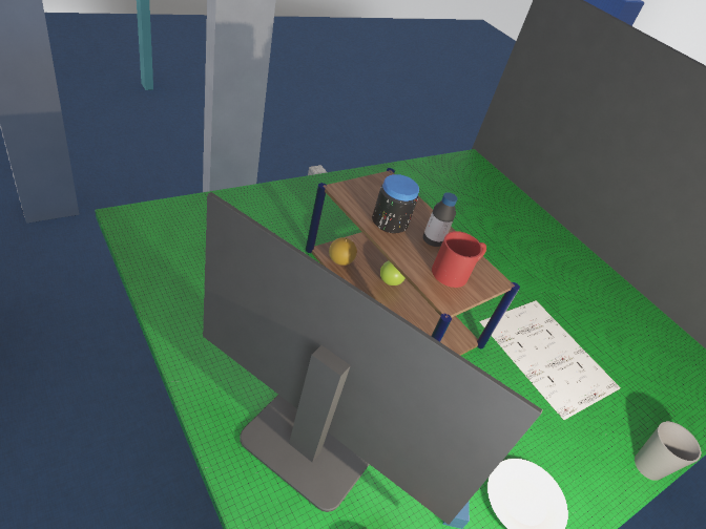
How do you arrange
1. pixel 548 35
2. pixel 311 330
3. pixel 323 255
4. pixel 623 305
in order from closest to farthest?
1. pixel 311 330
2. pixel 323 255
3. pixel 623 305
4. pixel 548 35

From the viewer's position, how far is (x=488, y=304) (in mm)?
1374

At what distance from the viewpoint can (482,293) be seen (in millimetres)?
1089

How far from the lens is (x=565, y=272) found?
1.545 metres

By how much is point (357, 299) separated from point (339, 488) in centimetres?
40.9

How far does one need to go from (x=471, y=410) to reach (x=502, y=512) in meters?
0.389

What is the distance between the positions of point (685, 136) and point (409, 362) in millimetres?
1101

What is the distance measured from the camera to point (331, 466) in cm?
96.2

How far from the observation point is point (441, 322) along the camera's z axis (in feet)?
3.331

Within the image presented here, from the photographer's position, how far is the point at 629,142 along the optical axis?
1.475 meters

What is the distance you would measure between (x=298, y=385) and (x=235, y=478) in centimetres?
19.5

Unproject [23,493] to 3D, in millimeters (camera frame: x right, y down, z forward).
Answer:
(-1024, 715, 1688)

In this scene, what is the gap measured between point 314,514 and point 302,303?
382 mm

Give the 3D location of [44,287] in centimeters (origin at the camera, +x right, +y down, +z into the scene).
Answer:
(-129.0, 9.6, 226.9)

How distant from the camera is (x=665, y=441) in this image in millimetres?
1100

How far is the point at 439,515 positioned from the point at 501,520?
0.528 ft

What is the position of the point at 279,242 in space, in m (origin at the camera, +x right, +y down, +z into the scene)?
(-0.103, -0.030, 0.755)

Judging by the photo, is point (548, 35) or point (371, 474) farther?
point (548, 35)

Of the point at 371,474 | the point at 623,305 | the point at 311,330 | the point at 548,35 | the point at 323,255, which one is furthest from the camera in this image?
the point at 548,35

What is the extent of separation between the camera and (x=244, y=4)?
2048 millimetres

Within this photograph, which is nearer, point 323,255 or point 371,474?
point 371,474

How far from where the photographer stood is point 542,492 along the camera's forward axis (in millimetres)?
1014

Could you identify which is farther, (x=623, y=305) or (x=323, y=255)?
(x=623, y=305)
